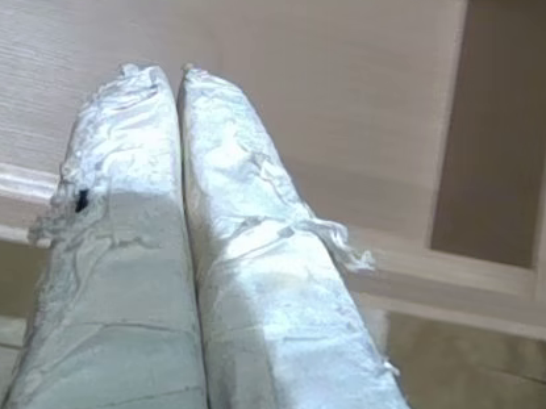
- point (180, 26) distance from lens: 22.0 inches
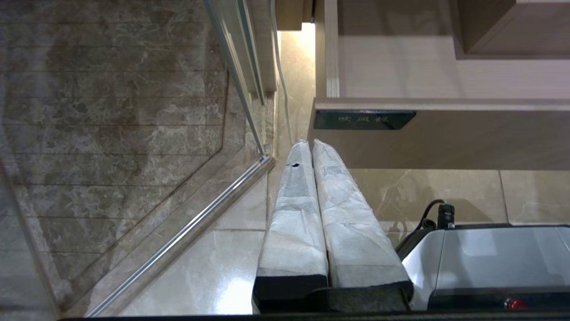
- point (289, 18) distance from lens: 19.0 inches
